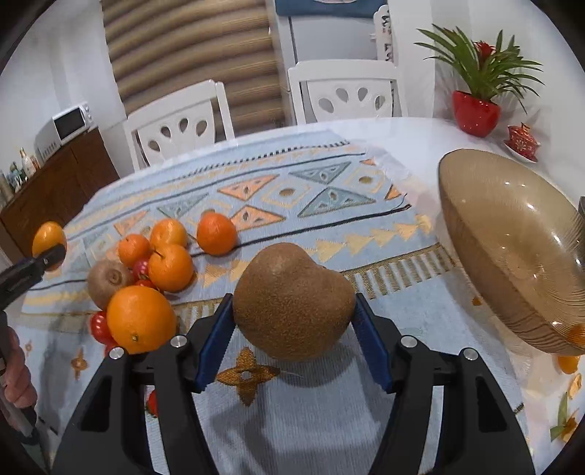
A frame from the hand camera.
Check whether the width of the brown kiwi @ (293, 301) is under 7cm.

Yep.

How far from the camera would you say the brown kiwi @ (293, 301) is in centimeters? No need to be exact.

10cm.

